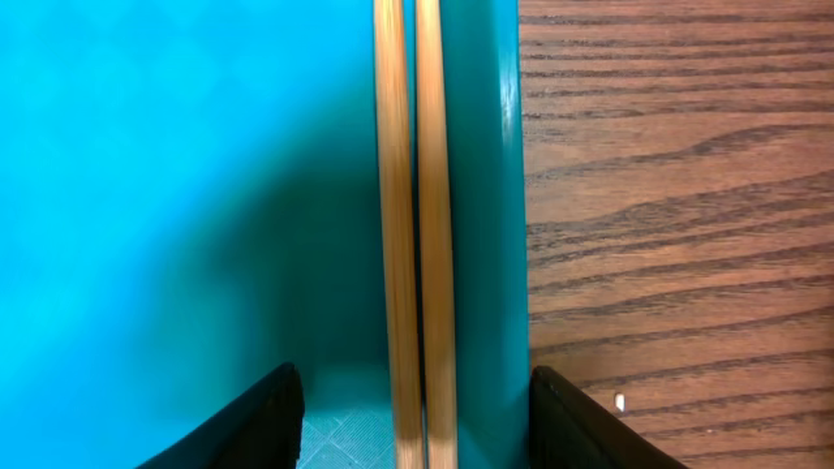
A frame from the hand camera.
* **fingertip-to-stray rice grain seen at <619, 403> distance:** 55mm
